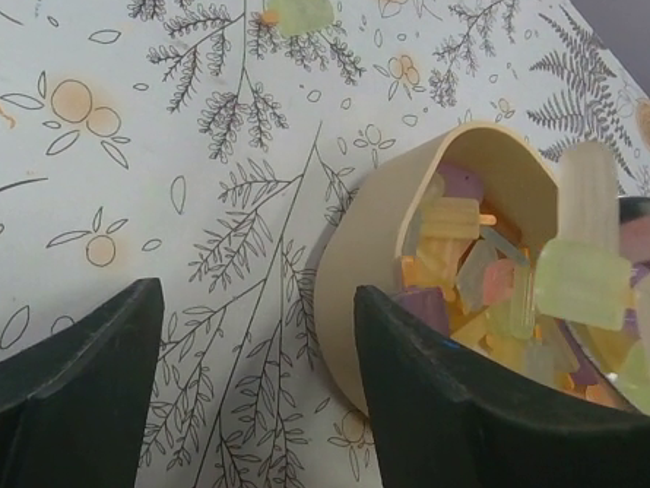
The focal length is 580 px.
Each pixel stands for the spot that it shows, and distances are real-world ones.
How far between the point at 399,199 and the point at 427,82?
9.7cm

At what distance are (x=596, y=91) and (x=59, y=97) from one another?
1.016 ft

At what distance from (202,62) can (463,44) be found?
5.72 inches

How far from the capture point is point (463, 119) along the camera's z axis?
0.856 ft

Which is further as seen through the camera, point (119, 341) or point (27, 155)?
point (27, 155)

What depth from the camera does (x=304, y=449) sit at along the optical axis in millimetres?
174

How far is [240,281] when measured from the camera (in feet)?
0.563

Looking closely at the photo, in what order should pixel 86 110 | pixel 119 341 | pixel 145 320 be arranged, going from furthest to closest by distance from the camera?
pixel 86 110 > pixel 145 320 > pixel 119 341

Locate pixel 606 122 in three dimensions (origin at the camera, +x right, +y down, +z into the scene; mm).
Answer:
(163, -71, 348)

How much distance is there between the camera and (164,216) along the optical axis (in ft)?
0.525

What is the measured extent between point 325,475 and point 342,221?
0.080 meters

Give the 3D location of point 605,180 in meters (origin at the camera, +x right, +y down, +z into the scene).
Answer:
(0.059, -0.014, 0.127)

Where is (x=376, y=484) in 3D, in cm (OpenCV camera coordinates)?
(1.6, 7.7, 18.8)

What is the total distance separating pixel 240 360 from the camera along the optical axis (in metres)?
0.166

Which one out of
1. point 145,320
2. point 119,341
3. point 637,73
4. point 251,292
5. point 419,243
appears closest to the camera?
point 119,341

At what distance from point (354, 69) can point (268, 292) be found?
0.099m

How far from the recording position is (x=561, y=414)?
0.071 meters

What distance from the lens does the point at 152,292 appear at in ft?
0.450

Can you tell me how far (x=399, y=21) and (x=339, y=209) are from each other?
0.322 ft

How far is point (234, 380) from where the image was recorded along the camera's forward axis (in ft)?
0.537

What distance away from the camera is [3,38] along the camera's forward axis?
141mm

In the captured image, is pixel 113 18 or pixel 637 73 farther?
pixel 637 73
